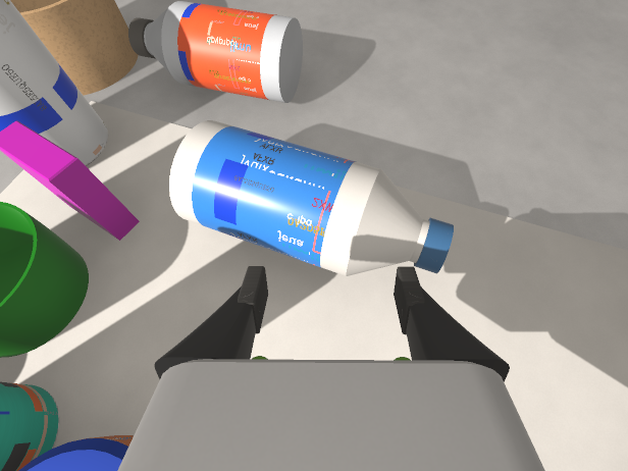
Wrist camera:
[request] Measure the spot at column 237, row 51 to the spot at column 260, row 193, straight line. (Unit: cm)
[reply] 14.1 centimetres
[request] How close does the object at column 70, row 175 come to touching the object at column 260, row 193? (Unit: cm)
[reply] 4.4 centimetres
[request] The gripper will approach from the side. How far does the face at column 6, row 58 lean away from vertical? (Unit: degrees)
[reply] 0°
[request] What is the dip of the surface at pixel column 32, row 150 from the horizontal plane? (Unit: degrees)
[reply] 0°
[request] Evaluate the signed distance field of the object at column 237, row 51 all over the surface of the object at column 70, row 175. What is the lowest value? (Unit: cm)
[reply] 11.1 centimetres
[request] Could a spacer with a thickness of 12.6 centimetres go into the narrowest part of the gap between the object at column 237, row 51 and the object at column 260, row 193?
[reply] no
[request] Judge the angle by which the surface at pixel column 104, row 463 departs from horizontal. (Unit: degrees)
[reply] 0°
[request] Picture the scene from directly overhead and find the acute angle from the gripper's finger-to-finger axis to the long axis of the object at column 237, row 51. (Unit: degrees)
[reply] 14°
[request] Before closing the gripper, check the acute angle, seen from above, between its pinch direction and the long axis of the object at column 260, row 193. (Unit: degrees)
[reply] 20°
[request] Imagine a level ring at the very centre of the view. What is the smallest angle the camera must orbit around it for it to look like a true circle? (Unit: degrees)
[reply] 27°
